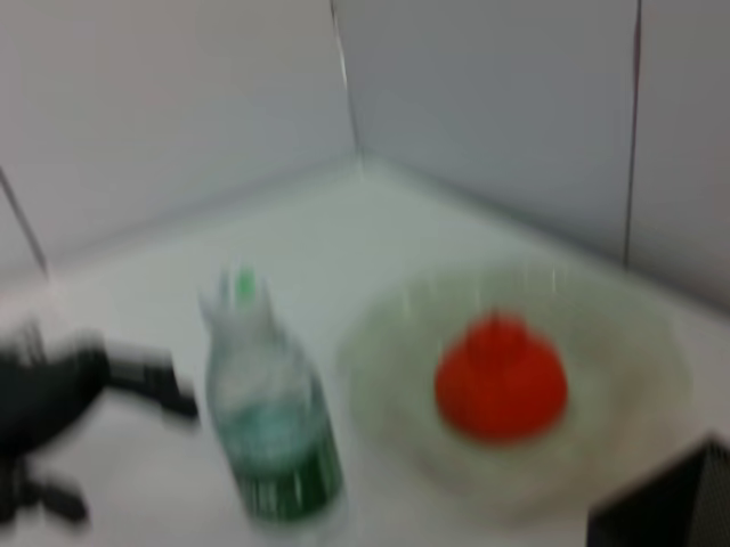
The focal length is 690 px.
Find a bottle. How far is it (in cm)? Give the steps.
Position in the image: (267, 405)
Edges: (210, 411), (318, 380)
Apparent size = √((318 - 210)² + (411 - 380)²) = 112 px
Real size ≈ 5.8 cm
Distance from the camera = focal length · real size / apparent size = 690 · 5.8 / 112 = 35.7 cm
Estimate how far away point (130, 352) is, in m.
0.554
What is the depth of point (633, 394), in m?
0.442
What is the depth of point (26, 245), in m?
0.739
